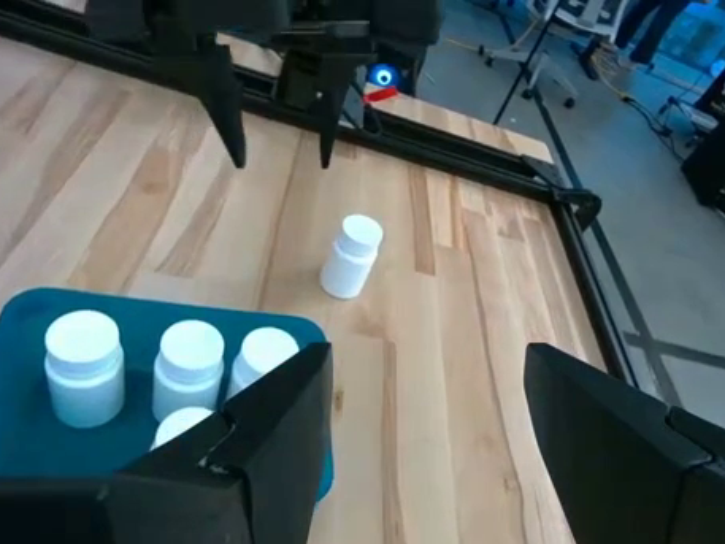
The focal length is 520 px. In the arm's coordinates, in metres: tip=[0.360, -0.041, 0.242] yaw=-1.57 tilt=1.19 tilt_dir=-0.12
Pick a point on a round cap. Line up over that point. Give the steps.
Round cap: at (83, 333)
Where the gripper would land: below the picture
Error right in the picture ~ -0.137 m
Error up in the picture ~ 0.121 m
Picture right, in the arm's axes = (cos(yaw), sin(yaw)) = (cos(-1.57), sin(-1.57)) = (0.001, -1.000)
Picture up, in the arm's axes = (-sin(yaw), cos(yaw)) = (1.000, 0.001)
Move = error right * picture right + error up * picture up = -0.137 * (0.001, -1.000) + 0.121 * (1.000, 0.001) = (0.121, 0.137) m
Goal = tip + move = (0.360, -0.041) + (0.121, 0.137) = (0.481, 0.096) m
Distance to move = sqrt(0.121**2 + 0.137**2) = 0.183 m
Lined up before moving (within 0.02 m)? 0.183 >= 0.02, so no
